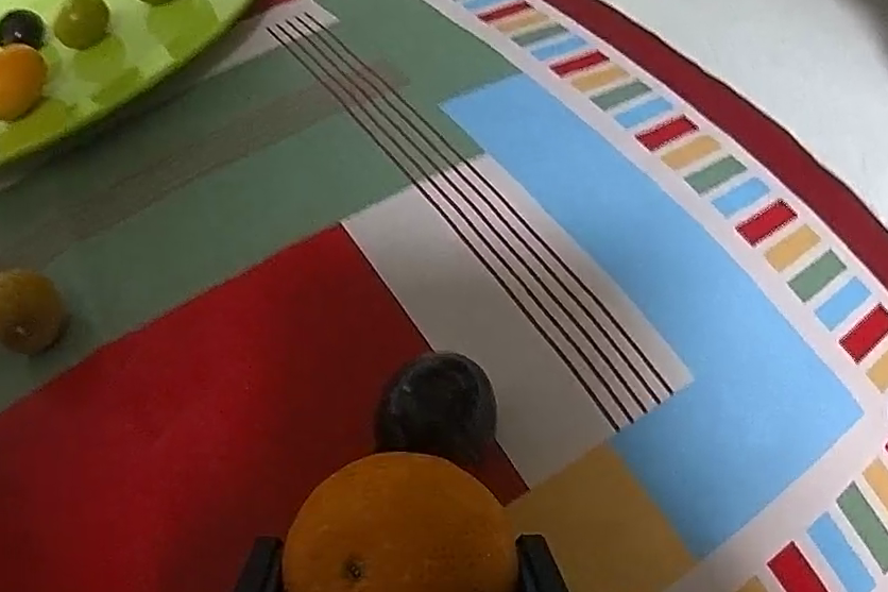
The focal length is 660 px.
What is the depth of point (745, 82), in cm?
21.9
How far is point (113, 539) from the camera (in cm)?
15.2
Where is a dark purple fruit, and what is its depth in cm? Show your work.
Location: (439, 401)
Endpoints: (382, 395), (496, 416)
Apparent size = sqrt((496 - 382)^2 + (416 - 395)^2) = 116 px
True size ≈ 2.5 cm
Distance from the camera = focal length * true size / apparent size = 660 * 2.5 / 116 = 14.2 cm
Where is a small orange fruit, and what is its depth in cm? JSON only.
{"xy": [14, 80], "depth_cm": 22.5}
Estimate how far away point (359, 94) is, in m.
0.226
